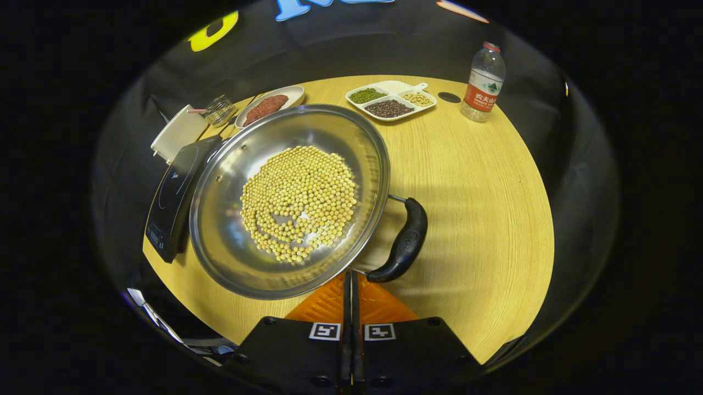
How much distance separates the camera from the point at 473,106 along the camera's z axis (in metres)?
0.221

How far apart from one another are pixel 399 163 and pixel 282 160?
0.173 metres

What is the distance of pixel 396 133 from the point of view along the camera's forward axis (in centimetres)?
26.2

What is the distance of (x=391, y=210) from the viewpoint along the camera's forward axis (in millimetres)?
206

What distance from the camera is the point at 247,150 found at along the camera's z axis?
0.236 m

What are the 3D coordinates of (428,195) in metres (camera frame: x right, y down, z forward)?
(0.094, -0.010, 0.205)

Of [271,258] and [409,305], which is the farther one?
[271,258]

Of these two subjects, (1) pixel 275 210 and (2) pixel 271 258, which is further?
(1) pixel 275 210

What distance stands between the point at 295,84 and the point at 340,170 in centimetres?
53.0

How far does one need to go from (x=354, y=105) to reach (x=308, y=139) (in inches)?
5.35

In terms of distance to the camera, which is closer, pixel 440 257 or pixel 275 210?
pixel 440 257

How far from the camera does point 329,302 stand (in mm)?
96

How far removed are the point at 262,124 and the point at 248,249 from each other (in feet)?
0.690

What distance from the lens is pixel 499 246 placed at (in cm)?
15.4

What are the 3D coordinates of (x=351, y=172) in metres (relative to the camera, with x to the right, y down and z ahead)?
(-0.002, -0.041, 0.212)

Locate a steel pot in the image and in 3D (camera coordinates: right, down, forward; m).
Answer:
(230,247), at (-0.159, 0.067, 0.183)

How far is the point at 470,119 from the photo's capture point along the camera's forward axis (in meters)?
0.251

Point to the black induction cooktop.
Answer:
[176, 192]

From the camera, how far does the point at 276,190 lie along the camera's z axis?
0.742ft
